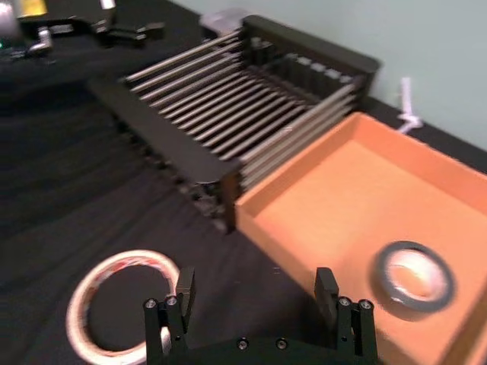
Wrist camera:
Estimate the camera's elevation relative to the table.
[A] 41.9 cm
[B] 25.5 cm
B
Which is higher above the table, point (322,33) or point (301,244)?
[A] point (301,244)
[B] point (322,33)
B
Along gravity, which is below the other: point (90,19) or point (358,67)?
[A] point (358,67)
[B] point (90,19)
A
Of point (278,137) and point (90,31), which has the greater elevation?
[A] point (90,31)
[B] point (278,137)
A
